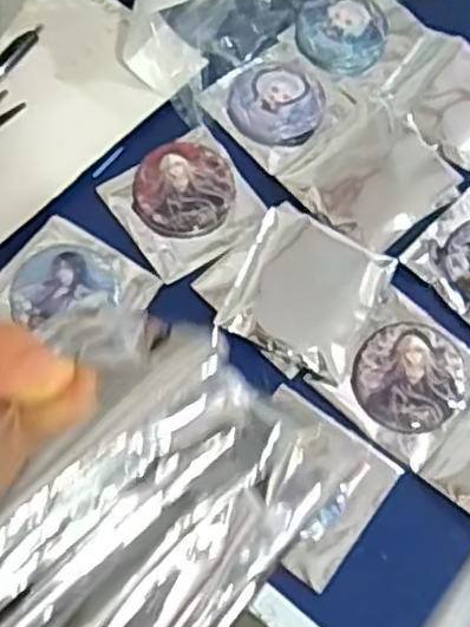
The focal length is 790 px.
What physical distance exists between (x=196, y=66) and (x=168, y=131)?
0.195 ft

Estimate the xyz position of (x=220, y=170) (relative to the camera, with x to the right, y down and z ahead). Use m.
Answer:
(-0.011, -0.104, 0.583)

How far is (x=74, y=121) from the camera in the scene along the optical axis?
60.2 cm

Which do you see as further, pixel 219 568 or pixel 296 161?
pixel 296 161

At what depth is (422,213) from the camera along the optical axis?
566mm

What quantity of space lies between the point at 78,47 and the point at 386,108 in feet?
0.812

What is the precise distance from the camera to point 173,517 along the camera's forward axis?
192 mm

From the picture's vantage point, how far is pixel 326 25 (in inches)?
25.80

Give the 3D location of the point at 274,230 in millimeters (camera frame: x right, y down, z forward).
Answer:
(28, -58, 558)

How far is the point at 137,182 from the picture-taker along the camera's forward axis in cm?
57.7

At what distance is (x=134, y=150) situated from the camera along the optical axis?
1.970 feet

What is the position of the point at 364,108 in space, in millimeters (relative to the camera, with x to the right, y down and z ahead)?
(95, -150, 586)

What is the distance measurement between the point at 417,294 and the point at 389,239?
0.044 m

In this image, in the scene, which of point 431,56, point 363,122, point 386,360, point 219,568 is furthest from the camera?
point 431,56

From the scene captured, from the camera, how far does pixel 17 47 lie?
62.8 centimetres

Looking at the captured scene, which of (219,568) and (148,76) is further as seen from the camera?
(148,76)

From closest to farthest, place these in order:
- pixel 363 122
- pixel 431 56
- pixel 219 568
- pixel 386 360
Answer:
pixel 219 568, pixel 386 360, pixel 363 122, pixel 431 56

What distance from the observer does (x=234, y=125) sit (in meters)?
0.608

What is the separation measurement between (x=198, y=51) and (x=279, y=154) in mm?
104

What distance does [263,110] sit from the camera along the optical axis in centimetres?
61.2

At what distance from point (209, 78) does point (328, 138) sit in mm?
114

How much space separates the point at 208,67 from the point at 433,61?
7.23 inches

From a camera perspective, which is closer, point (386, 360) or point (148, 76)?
point (386, 360)
